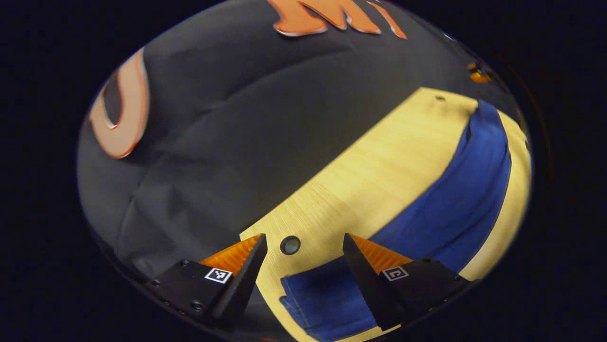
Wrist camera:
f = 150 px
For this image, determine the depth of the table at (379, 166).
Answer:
The table at (379, 166) sits about 9.5 inches away.
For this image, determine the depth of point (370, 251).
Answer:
Point (370, 251) sits about 3.9 inches away.
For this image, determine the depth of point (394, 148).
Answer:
Point (394, 148) sits about 9.9 inches away.
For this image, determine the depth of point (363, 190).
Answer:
Point (363, 190) sits about 8.9 inches away.
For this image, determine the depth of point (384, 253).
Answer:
Point (384, 253) sits about 3.7 inches away.
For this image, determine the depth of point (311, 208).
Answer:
Point (311, 208) sits about 10.0 inches away.
